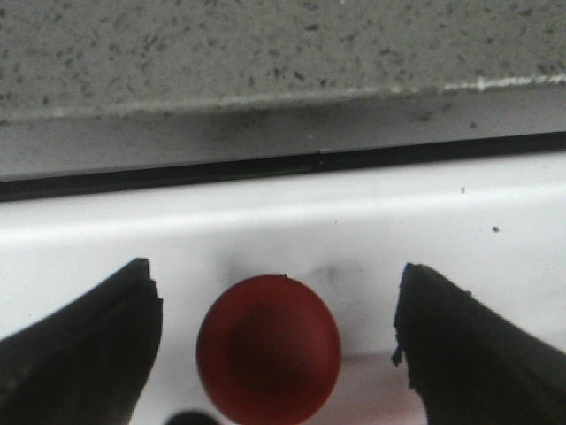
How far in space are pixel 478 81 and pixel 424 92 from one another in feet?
0.05

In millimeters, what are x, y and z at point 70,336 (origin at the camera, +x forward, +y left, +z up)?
(74, 36, -24)

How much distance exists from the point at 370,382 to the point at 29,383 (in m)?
0.15

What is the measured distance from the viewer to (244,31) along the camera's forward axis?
11.6 cm

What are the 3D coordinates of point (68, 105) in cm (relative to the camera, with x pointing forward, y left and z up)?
(10.8, 5.3, 2.2)

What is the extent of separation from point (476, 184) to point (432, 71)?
11.0 cm

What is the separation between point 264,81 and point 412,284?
6.3 cm

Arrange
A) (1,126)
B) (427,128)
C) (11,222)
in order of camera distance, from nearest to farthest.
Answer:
(1,126), (427,128), (11,222)

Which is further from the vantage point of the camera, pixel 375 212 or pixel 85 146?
pixel 375 212

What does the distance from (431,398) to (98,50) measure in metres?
0.12

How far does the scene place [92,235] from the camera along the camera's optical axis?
7.70 inches

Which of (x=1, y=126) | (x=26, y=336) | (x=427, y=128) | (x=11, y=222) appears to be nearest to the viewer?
(x=26, y=336)

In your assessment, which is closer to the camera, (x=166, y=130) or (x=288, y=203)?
(x=166, y=130)

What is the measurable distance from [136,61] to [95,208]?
10.7 cm

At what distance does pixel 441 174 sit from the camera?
0.684ft

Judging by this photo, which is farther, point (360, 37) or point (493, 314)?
point (360, 37)

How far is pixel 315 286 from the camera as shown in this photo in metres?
0.19

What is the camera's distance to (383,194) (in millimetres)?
205

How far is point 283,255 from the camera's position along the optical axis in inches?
7.70

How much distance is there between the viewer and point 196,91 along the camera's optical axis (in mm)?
111

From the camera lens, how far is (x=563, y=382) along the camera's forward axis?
2.56 inches

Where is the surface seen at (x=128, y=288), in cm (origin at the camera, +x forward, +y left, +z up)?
(9.3, 3.3, -2.0)

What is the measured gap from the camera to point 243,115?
11.5 cm
